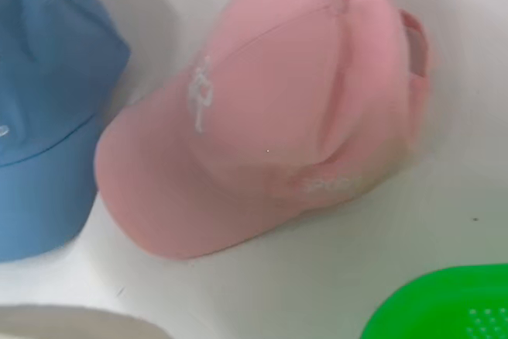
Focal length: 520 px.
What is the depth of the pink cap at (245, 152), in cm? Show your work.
Actual size ~ 25.1 cm
Edges: (148, 254), (392, 2)
Size in the image = sqrt((392 - 148)**2 + (254 - 2)**2) = 351 px
Distance = focal length * actual size / size in the image = 520 * 25.1 / 351 = 37.2 cm
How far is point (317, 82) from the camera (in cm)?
34.6
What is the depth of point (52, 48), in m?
0.430
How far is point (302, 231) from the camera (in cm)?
39.4
